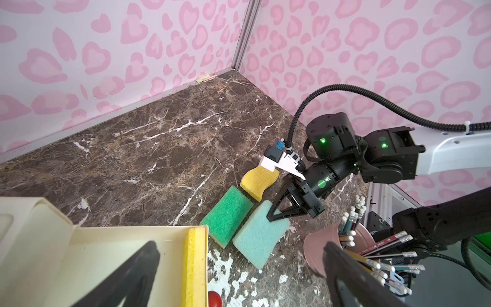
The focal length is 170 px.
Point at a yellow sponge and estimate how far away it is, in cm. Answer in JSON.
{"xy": [258, 179], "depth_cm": 44.4}
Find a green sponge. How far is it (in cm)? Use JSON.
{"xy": [224, 219], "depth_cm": 36.6}
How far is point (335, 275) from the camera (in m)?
0.084
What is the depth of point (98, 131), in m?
0.407
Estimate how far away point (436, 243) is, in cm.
33.5
